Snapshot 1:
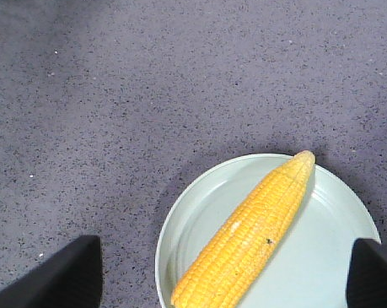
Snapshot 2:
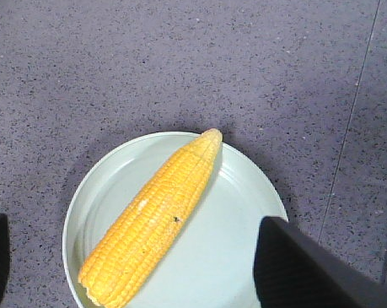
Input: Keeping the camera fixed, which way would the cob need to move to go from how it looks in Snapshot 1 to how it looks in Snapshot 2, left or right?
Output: left
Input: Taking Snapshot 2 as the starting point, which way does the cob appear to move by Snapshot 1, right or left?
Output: right
